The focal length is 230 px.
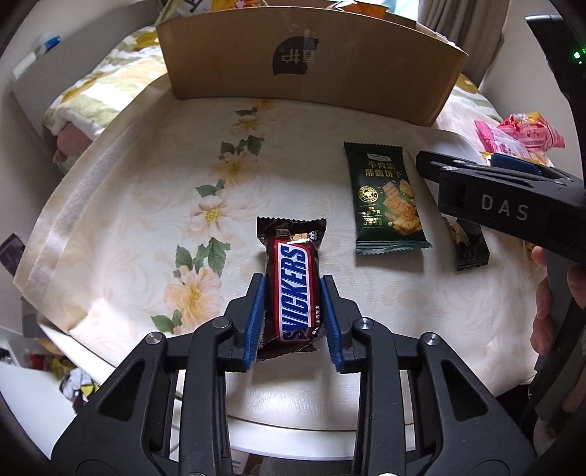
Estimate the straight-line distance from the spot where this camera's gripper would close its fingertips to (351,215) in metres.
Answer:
0.06

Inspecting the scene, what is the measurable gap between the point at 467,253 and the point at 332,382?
0.420 ft

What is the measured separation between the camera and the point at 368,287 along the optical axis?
0.417 ft

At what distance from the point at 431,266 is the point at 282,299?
105 mm

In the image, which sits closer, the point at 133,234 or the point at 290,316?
the point at 290,316

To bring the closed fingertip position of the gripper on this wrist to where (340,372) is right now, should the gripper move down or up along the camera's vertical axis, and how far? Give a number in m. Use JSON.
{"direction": "down", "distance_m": 0.018}

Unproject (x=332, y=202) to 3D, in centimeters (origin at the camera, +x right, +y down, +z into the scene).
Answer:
(2.7, -1.4, 15.4)

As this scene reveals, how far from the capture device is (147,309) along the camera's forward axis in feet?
0.37

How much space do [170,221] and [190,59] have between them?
17.5cm

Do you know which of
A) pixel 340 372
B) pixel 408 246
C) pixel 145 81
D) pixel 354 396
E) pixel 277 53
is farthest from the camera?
pixel 145 81

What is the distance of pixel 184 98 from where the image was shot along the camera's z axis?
0.722ft

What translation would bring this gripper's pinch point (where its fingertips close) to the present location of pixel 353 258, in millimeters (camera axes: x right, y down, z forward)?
(38, -13, 5)

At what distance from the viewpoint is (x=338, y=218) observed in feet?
0.49

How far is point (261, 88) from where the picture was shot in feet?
0.67

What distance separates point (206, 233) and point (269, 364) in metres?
0.09

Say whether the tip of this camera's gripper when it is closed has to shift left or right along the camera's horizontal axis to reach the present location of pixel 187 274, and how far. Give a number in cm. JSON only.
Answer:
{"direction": "left", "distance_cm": 6.6}

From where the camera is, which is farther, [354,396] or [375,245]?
[375,245]

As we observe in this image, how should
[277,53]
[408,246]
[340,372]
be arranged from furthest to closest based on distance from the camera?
[277,53], [408,246], [340,372]

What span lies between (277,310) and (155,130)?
0.692 ft

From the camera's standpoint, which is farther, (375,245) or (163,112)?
(163,112)

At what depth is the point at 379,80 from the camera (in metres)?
0.17

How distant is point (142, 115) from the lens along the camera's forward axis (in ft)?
0.53

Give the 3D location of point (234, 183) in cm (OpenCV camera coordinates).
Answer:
(-4.3, -2.9, 16.1)

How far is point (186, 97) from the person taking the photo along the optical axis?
218mm

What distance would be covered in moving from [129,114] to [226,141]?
0.320 feet

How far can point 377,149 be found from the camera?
174 millimetres

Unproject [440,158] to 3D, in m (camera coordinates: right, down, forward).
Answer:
(0.092, -0.041, 0.116)
